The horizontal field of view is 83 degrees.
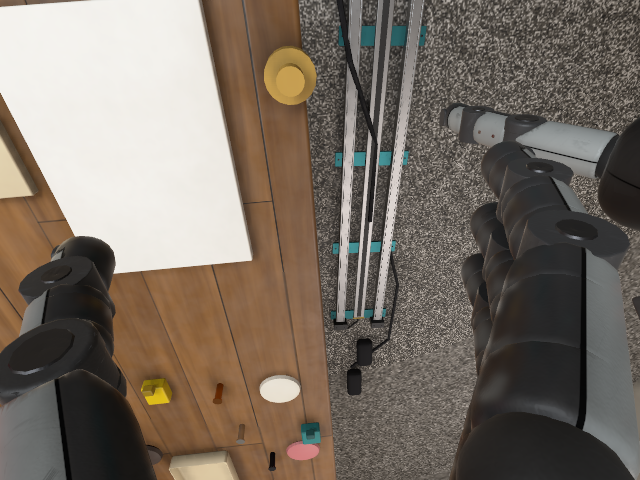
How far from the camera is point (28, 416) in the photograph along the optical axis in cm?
6.8

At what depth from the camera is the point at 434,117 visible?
4.624 ft

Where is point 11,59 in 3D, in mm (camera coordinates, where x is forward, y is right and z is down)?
(454, -386, -226)

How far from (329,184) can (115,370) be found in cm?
146.7

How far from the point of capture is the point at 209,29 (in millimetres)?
470

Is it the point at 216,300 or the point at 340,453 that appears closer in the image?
the point at 216,300

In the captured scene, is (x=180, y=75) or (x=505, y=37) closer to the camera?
(x=180, y=75)

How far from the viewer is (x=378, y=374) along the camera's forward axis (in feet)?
7.443

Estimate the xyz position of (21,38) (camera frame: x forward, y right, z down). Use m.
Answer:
(0.443, -0.365, -0.246)

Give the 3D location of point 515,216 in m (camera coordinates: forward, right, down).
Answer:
(0.088, 0.047, -0.006)

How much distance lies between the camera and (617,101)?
1.429 m

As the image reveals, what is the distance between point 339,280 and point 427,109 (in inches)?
33.77

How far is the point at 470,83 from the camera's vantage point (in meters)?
1.350

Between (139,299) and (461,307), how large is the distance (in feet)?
5.691

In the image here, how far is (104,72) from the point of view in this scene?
0.470m

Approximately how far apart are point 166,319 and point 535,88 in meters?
1.494

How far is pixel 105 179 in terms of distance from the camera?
1.800 ft

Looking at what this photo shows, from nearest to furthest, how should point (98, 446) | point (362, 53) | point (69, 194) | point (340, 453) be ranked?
point (98, 446) < point (69, 194) < point (362, 53) < point (340, 453)

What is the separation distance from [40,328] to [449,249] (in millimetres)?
1822

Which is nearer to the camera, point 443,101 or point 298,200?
point 298,200

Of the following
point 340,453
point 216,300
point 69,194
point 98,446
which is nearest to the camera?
point 98,446

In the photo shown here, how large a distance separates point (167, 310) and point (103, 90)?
0.420 metres

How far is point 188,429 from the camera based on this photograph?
96.1 centimetres
